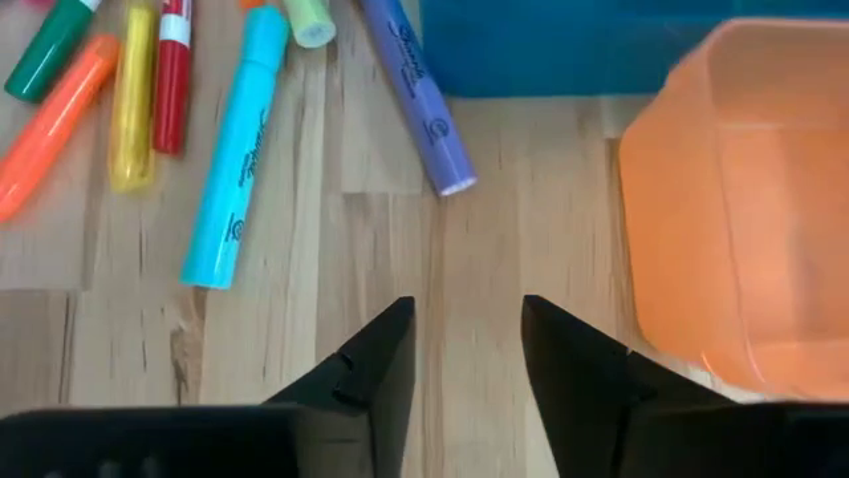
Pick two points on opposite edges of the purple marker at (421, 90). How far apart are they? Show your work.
Physical span ≈ 1.6 cm
Opposite edges: (400, 100), (435, 85)
Apparent span = √((435 - 400)² + (100 - 85)²) = 38 px
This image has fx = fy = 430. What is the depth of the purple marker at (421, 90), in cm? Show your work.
Distance = focal length · physical span / apparent span = 430 · 1.6 / 38 = 18.1 cm
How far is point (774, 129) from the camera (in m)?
0.22
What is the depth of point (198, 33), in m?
0.19
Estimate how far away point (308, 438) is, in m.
0.04
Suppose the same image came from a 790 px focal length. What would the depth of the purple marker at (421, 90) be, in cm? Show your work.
Distance = focal length · physical span / apparent span = 790 · 1.6 / 38 = 33.3 cm
